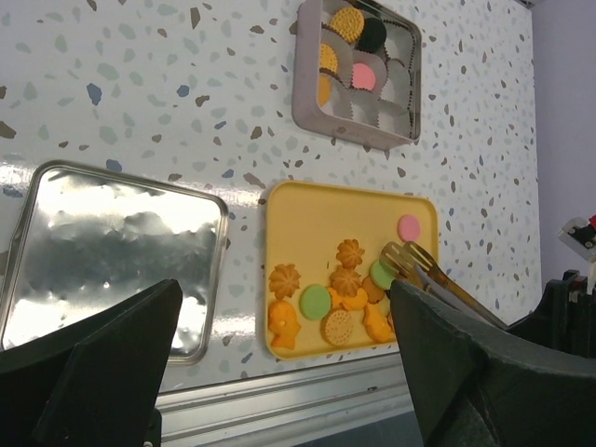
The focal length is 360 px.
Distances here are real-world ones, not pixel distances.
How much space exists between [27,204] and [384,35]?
47.4 centimetres

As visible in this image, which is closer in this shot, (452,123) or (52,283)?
(52,283)

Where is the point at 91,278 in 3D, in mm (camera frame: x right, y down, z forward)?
(-204, 50, 346)

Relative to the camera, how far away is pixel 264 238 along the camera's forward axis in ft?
1.45

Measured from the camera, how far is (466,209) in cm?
65.4

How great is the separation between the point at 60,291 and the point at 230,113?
0.26m

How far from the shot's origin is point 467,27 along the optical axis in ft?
2.26

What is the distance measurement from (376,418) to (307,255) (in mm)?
258

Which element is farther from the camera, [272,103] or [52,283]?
[272,103]

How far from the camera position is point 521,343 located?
0.08 metres

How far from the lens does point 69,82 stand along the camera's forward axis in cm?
34.7

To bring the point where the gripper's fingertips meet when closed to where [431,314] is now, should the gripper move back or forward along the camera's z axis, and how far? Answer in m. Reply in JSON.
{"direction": "back", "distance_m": 0.045}

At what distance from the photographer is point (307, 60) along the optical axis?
45.4 cm

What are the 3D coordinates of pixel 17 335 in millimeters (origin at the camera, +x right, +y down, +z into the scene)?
(-252, 96, 315)

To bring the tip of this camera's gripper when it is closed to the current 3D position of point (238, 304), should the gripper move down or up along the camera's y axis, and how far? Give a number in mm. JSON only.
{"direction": "down", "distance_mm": 67}

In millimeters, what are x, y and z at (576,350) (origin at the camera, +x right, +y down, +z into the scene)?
(251, 114, 329)

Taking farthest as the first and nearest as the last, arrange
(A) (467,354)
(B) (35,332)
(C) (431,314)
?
1. (B) (35,332)
2. (C) (431,314)
3. (A) (467,354)

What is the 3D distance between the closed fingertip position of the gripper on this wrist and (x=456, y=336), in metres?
0.08

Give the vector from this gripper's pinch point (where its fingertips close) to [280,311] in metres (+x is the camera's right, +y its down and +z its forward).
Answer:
(-0.019, 0.076, 0.281)

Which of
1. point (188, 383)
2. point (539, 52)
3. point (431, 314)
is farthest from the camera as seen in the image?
point (539, 52)

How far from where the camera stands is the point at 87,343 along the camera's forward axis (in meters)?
0.08

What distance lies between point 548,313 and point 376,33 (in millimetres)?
409

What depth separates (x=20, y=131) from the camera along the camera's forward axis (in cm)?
32.5

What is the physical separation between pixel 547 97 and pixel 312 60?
64.9 centimetres

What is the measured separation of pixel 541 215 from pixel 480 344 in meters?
0.87

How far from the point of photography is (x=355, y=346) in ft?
1.62

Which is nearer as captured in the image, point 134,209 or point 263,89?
point 134,209
